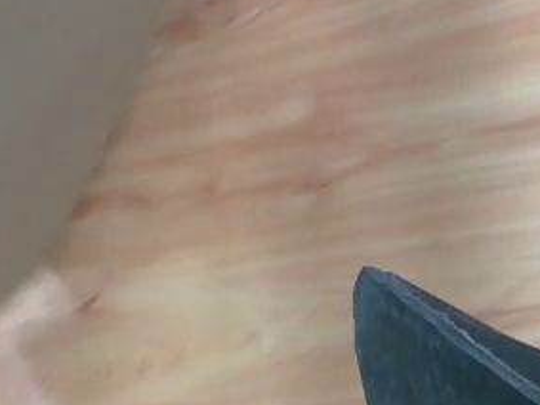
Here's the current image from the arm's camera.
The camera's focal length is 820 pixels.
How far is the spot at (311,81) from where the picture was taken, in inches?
18.8 in
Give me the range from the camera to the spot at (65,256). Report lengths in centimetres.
51.8 cm
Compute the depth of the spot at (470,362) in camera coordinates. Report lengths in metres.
0.105 m
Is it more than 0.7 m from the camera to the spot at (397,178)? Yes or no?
No
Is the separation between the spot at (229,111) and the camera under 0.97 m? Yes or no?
Yes
